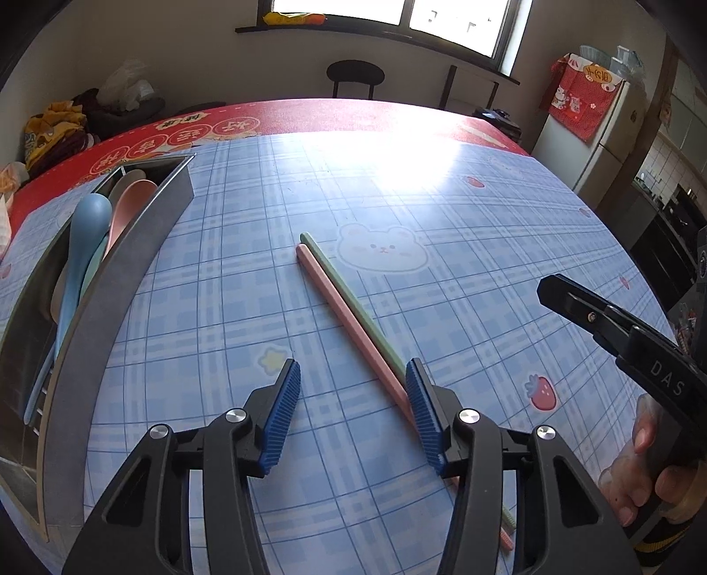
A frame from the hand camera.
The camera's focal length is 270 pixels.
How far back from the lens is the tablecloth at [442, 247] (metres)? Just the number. 0.201
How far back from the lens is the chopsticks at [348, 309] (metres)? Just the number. 0.148
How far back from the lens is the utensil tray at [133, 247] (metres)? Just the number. 0.128
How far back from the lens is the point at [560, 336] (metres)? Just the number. 0.165
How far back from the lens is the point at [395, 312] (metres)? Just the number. 0.159
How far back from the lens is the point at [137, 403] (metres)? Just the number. 0.102
